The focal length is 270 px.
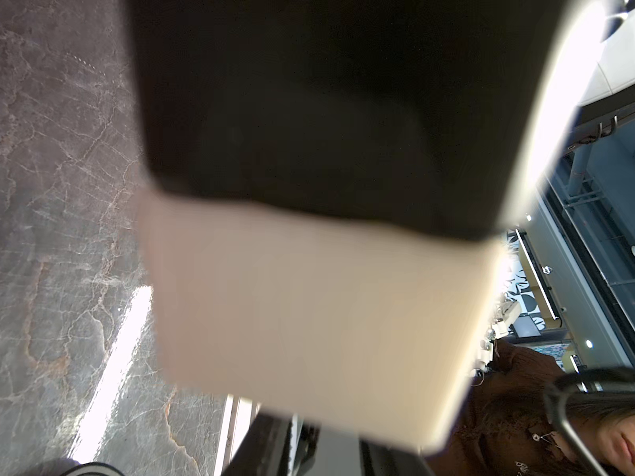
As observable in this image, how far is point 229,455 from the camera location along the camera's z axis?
275 millimetres

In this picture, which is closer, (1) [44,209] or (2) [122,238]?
(1) [44,209]

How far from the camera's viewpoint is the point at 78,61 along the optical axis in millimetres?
248

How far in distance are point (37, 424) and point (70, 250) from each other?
108 mm

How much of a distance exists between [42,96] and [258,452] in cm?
29.9

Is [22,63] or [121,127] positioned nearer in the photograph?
[22,63]

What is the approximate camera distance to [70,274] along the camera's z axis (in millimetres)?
205

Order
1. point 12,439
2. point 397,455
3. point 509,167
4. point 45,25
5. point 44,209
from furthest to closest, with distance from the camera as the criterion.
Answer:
point 45,25
point 44,209
point 12,439
point 397,455
point 509,167

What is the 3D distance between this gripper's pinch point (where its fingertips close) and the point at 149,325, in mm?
212

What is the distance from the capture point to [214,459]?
26.0cm

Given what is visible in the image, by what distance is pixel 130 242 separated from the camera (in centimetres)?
24.6

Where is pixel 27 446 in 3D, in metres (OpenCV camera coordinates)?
(-0.175, 0.118, 0.167)

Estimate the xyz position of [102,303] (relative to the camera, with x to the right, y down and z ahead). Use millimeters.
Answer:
(-170, 48, 217)

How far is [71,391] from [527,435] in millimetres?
883

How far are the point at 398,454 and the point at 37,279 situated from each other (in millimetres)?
248

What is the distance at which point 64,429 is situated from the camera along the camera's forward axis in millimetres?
182

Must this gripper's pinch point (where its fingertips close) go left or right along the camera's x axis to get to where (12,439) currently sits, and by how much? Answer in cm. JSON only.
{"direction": "left", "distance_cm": 18.3}

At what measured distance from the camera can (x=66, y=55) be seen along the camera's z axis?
0.790 feet

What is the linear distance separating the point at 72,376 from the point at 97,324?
3.4 cm

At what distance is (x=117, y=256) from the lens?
0.235 metres

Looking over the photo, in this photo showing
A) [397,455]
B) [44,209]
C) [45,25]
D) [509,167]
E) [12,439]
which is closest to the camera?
[509,167]

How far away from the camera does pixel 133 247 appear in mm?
248

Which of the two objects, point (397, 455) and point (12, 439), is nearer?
point (397, 455)

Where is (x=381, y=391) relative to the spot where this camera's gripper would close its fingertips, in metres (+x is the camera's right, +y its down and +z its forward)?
(0.005, -0.032, -0.062)

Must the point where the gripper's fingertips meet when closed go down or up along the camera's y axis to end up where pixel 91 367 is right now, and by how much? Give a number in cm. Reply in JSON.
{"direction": "down", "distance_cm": 4.0}

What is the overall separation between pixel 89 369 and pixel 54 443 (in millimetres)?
41

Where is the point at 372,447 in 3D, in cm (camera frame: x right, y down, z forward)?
(1.4, 5.0, 6.8)
